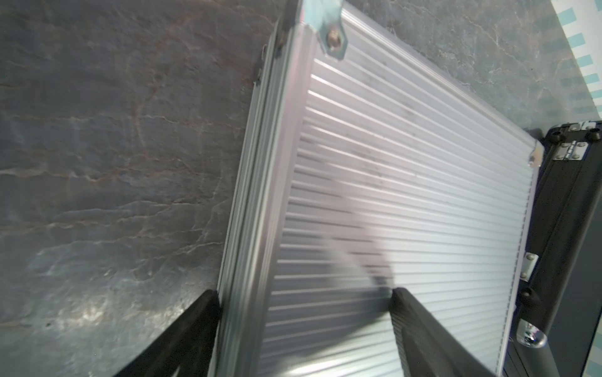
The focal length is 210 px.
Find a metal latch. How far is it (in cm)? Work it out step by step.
Pixel: (530, 261)
Endpoints: (523, 280), (532, 253)
Apparent size = √((532 − 523)² + (280 − 253)²) = 28 px
Physical size ≈ 3.0 cm
Depth = focal length × physical size ÷ apparent size = 210 × 3.0 ÷ 28 = 22.5 cm
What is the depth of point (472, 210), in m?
0.119
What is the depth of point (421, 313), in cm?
7.6
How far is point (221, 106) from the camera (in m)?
0.115
